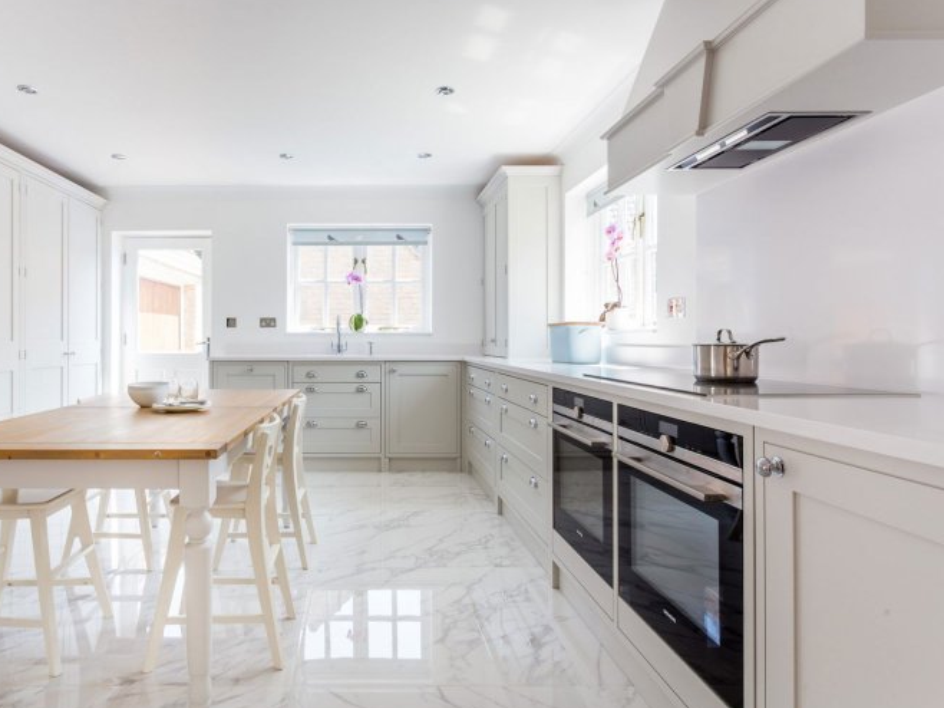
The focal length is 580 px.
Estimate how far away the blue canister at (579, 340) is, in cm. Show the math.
Edge pixels: (549, 343), (602, 343)
Actual span ≈ 31.1 cm
Span in the image = 602 − 549 = 53 px
Depth = focal length × actual span ÷ span in the image = 580 × 31.1 ÷ 53 = 340.3 cm
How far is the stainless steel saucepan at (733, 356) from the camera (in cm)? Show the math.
Edge pixels: (693, 374), (786, 339)
Actual span ≈ 29.9 cm
Span in the image = √((786 − 693)² + (374 − 339)²) = 99 px
Depth = focal length × actual span ÷ span in the image = 580 × 29.9 ÷ 99 = 175.2 cm
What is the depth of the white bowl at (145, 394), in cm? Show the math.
Edge pixels: (126, 393), (169, 391)
Actual span ≈ 18.5 cm
Span in the image = √((169 − 126)² + (393 − 391)²) = 43 px
Depth = focal length × actual span ÷ span in the image = 580 × 18.5 ÷ 43 = 249.5 cm
